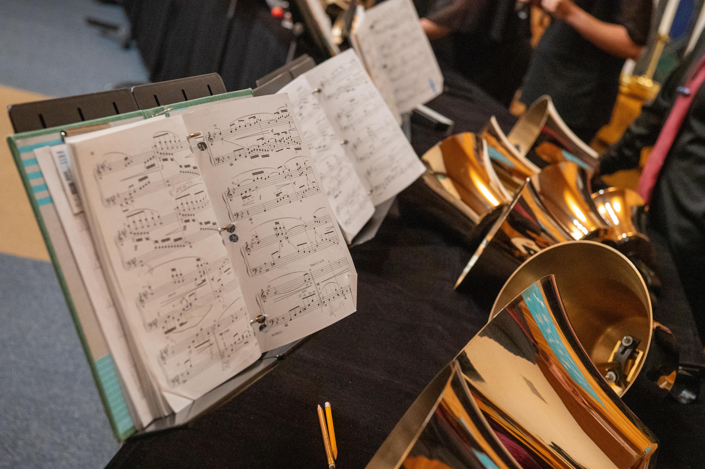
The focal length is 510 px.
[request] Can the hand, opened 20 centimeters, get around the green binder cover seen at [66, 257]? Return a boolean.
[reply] false
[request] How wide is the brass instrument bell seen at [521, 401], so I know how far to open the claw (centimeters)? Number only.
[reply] 22.4
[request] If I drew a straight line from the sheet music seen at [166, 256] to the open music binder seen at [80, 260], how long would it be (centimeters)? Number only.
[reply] 7.1
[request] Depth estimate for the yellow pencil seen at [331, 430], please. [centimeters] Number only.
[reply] 56.5
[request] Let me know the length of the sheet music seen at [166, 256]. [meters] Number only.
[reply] 0.258
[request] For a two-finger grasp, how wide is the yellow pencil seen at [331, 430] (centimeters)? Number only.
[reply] 0.8
